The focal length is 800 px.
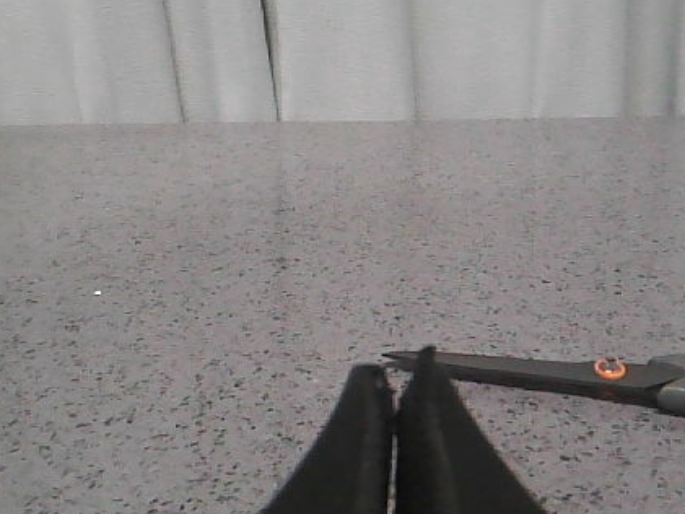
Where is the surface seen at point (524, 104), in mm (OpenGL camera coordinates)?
(139, 116, -596)

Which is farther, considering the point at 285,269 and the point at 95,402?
the point at 285,269

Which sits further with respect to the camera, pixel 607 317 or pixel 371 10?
pixel 371 10

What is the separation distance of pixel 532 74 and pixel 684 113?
123 millimetres

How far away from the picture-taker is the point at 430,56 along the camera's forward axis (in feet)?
1.986

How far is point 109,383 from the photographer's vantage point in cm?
30.3

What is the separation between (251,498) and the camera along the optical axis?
0.245m

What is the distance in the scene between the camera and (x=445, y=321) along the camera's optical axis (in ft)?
1.088

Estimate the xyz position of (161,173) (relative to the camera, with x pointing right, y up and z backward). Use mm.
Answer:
(-113, 53, -511)

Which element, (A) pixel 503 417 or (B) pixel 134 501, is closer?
(B) pixel 134 501

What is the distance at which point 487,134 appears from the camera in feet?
1.853

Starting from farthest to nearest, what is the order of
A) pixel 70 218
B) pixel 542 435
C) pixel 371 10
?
pixel 371 10, pixel 70 218, pixel 542 435

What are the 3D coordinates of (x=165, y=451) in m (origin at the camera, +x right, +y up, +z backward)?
(-0.056, -0.061, -0.267)

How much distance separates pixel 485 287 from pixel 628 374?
3.58 inches

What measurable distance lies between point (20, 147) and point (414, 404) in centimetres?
53.3

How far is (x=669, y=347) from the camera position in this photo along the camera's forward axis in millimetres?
309

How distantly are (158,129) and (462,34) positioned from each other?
23.8 cm

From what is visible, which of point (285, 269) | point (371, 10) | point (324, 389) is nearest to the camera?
point (324, 389)

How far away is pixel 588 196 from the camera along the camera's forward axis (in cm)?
45.2

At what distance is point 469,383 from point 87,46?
0.423m

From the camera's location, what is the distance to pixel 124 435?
0.275 m

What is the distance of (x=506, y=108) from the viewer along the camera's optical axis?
0.602 m

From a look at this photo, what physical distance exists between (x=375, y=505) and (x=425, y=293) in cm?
27.6
